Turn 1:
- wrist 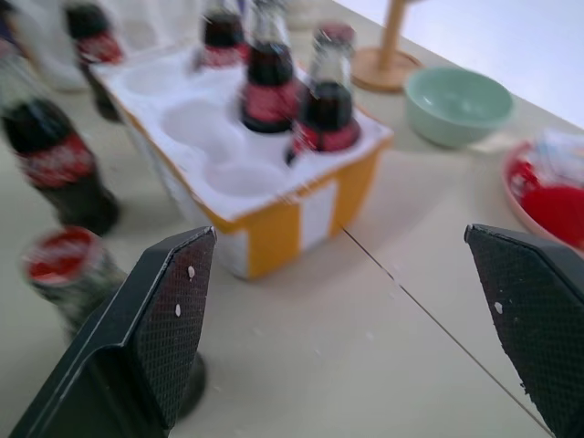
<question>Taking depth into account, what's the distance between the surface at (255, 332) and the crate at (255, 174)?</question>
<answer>~5.3 inches.</answer>
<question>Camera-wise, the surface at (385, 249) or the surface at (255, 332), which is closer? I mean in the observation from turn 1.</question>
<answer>The surface at (255, 332).</answer>
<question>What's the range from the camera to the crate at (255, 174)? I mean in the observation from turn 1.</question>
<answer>~12.3 inches.</answer>
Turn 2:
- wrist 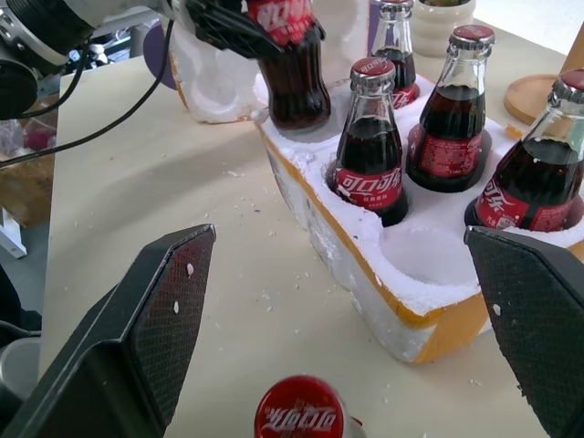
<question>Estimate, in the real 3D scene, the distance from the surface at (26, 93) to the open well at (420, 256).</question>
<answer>~14.2 inches.</answer>
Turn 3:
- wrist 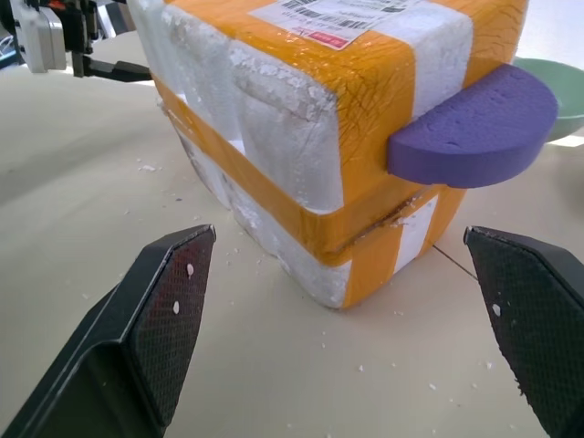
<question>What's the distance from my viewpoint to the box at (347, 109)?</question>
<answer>~5.0 inches.</answer>
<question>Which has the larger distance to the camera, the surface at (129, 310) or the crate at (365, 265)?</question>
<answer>The crate at (365, 265).</answer>
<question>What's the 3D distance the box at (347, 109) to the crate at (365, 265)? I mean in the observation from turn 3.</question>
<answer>~5.6 inches.</answer>
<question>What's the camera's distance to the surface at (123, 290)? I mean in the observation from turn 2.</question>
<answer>~2.6 inches.</answer>
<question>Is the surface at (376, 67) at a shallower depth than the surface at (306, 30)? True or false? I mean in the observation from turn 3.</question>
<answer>True.</answer>
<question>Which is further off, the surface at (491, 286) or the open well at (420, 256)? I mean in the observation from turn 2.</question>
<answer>The open well at (420, 256).</answer>
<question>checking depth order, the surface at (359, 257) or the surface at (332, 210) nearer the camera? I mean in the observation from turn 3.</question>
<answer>The surface at (332, 210).</answer>
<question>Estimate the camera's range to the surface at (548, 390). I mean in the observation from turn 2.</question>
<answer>~2.6 inches.</answer>
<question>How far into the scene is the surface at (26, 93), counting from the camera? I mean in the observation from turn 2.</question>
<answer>~12.5 inches.</answer>
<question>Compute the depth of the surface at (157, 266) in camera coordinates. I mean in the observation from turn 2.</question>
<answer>~2.8 inches.</answer>
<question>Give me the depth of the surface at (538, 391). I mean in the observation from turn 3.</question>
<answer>~2.7 inches.</answer>
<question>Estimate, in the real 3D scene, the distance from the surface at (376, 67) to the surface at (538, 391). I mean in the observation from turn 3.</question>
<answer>~4.1 inches.</answer>
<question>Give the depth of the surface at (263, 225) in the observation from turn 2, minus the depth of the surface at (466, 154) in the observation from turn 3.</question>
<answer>9.9 inches.</answer>
